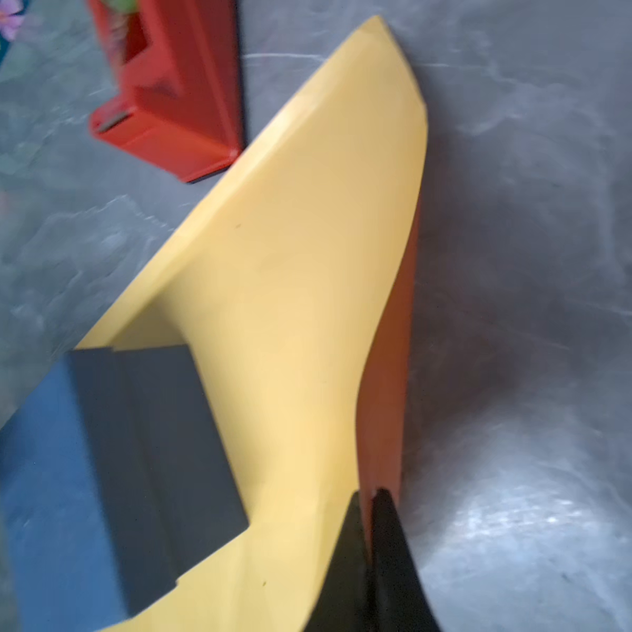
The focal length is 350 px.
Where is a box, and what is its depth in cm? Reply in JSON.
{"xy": [58, 464], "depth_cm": 19.6}
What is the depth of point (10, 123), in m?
0.417
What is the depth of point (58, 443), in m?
0.196
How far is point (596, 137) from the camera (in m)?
0.134
